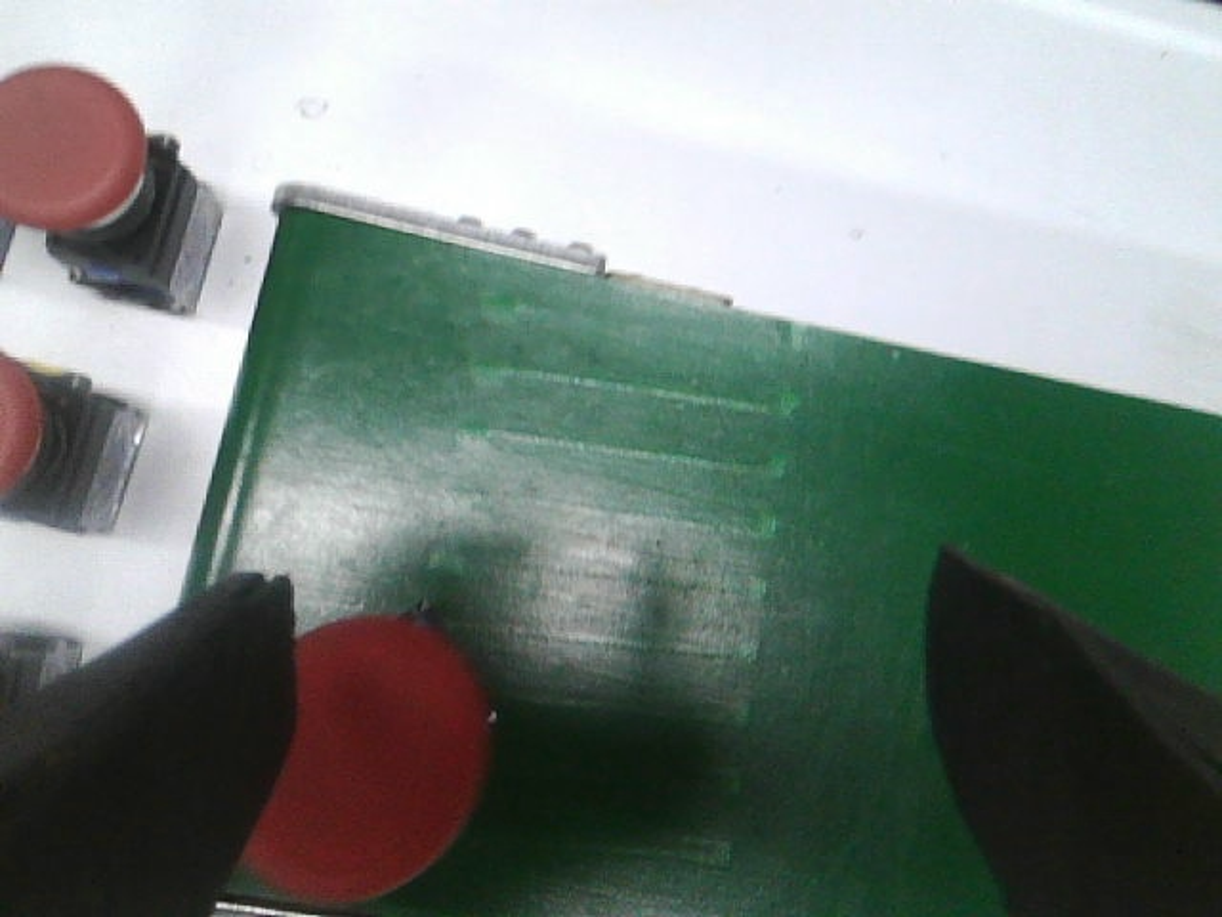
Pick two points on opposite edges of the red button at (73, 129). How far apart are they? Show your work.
True span ~ 3.7 cm
Edges: (73, 67), (73, 230)
Span in the image = 230 - 67 = 163 px
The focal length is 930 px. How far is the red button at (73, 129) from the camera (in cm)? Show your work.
Depth = focal length * true span / span in the image = 930 * 3.7 / 163 = 21.1 cm
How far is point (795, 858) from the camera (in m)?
0.215
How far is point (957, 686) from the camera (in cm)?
9.9
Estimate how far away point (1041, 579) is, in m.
0.233
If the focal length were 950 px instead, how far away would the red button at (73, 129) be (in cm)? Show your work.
Depth = focal length * true span / span in the image = 950 * 3.7 / 163 = 21.6 cm
